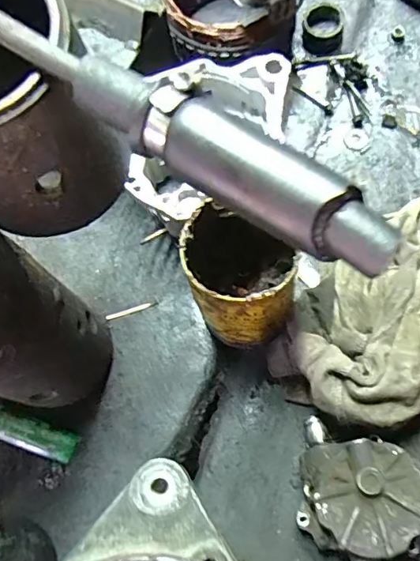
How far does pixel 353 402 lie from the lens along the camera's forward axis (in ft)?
1.064

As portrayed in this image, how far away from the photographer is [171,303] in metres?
0.418

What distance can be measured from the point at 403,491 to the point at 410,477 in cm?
1.1

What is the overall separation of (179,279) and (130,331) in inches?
2.35

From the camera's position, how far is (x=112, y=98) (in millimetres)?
190

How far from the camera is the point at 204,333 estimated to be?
40.1 centimetres

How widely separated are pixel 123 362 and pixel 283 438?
0.144 m

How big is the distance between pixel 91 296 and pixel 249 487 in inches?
8.07

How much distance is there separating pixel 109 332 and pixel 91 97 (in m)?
0.250

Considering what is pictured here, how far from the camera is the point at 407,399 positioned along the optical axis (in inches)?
12.58

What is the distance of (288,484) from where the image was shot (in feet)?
1.148

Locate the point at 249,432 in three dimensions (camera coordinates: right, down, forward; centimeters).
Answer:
(3.3, 12.5, 37.1)

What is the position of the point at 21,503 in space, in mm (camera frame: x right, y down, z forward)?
(-139, 173, 371)

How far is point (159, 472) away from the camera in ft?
0.705

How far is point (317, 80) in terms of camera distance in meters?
0.488

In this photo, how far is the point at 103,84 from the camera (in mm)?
190

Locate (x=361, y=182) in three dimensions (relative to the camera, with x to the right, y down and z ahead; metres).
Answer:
(0.141, -0.084, 0.439)

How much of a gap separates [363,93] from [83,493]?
42.9cm
